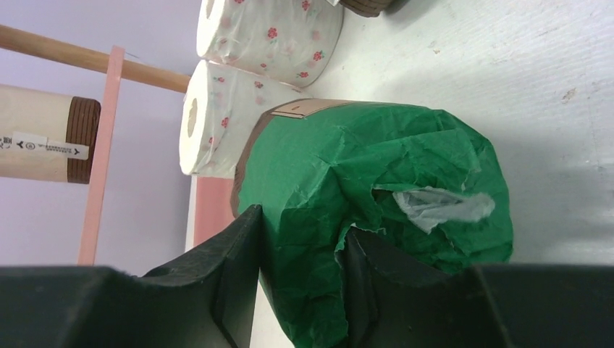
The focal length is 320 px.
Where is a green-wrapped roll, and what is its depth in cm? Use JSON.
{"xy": [335, 154], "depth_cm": 10.9}
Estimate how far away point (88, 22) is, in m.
0.646
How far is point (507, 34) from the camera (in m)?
0.171
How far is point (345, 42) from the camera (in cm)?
30.1
